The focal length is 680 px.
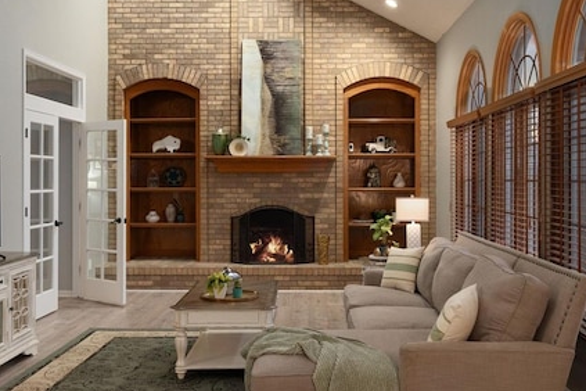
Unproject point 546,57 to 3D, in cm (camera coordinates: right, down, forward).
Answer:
(171, -94, 469)

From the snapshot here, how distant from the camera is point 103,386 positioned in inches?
175

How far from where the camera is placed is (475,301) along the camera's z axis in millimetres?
3508

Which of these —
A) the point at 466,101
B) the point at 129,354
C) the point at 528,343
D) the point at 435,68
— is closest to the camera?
the point at 528,343

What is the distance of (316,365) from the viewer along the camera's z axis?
3.33 metres

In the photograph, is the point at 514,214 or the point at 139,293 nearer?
the point at 514,214

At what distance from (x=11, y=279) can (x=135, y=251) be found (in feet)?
14.3

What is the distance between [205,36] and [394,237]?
11.8 ft

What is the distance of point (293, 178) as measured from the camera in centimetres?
870

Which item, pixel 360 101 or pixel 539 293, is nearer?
pixel 539 293

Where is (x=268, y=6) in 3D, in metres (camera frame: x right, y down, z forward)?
(-0.32, -2.44, 8.64)

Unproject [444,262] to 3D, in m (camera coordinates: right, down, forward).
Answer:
(1.10, 0.49, 5.05)

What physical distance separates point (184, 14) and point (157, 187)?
229 centimetres

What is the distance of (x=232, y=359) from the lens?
4.74m

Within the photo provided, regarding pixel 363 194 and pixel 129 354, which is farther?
pixel 363 194

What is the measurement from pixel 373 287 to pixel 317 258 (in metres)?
2.97

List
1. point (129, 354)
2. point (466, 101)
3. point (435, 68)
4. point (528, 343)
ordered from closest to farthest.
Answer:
point (528, 343)
point (129, 354)
point (466, 101)
point (435, 68)

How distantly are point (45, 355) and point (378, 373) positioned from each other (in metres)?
3.04

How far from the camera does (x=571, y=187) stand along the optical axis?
4185 mm

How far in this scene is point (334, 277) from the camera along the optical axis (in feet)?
27.3

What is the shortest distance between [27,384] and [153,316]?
7.69 ft

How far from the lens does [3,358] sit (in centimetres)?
462

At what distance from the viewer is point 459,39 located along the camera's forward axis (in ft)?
24.3
